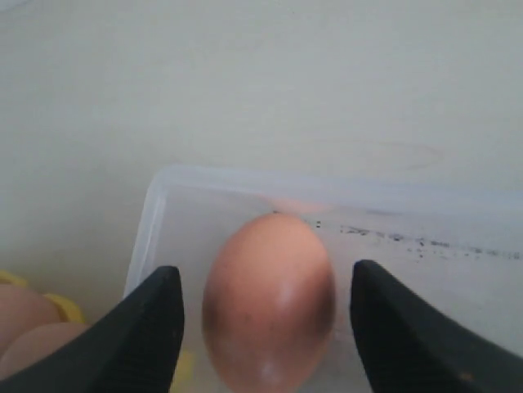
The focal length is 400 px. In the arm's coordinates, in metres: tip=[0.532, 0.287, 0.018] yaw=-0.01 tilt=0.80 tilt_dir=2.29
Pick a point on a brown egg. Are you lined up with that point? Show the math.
Brown egg: pixel (267, 310)
Going straight down, the gripper lands at: (265, 293)
Gap right in the picture ≈ 0.001 m
Gap up in the picture ≈ -0.004 m
Picture right, in the arm's axes = (cos(yaw), sin(yaw)) = (cos(-0.01), sin(-0.01)) = (1.000, -0.010)
Picture up, in the arm's axes = (-sin(yaw), cos(yaw)) = (0.010, 1.000)
Move = gap right * picture right + gap up * picture up = 0.001 * (1.000, -0.010) + (-0.004) * (0.010, 1.000) = (0.001, -0.004) m
Goal = tip + move = (0.532, 0.287) + (0.001, -0.004) = (0.533, 0.283) m
Length of the move = sqrt(0.001^2 + (-0.004)^2) = 0.004 m
Lined up (within 0.02 m)? 0.004 < 0.02, so yes
